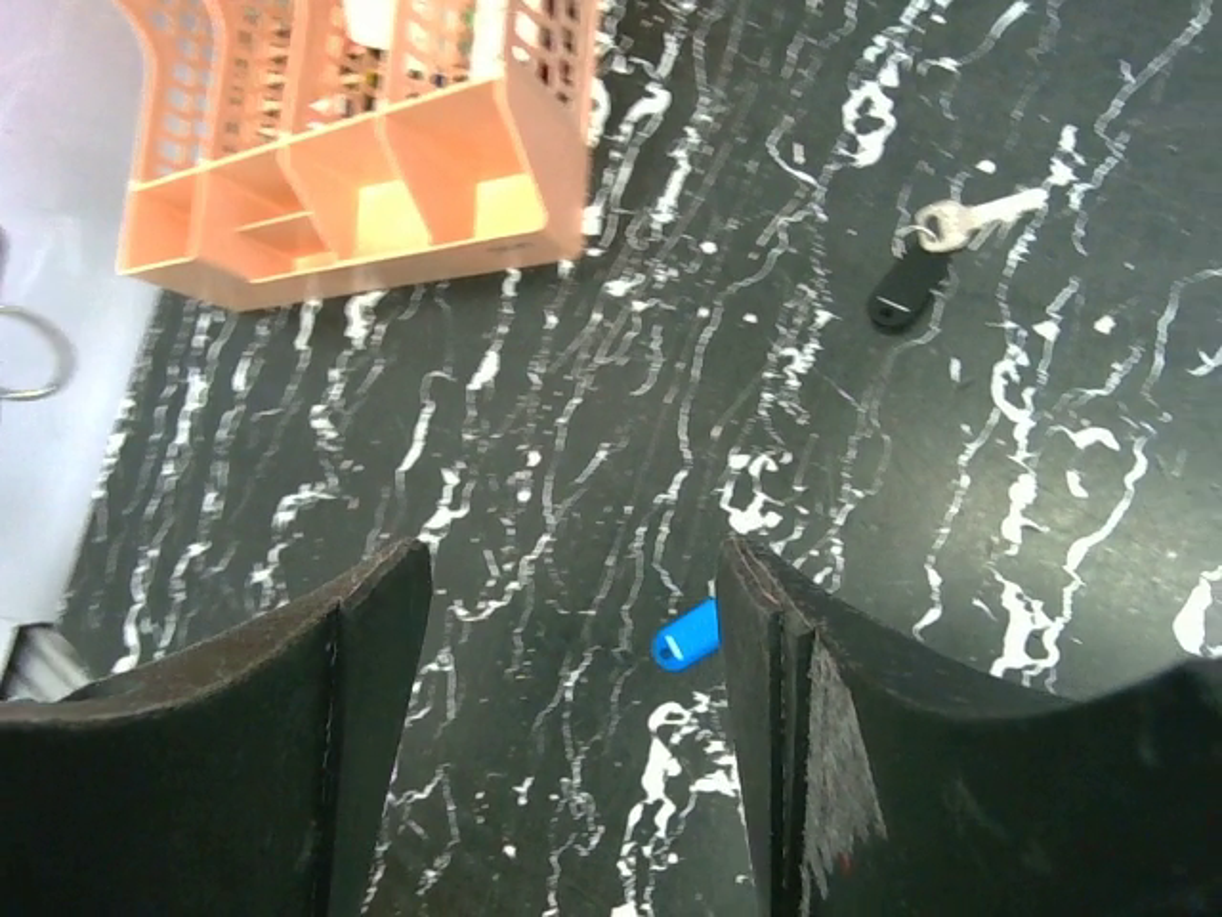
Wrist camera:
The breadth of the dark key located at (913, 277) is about 2.3 cm.
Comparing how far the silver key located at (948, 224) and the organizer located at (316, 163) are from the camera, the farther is the organizer.
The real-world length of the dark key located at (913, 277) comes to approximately 4.3 cm.
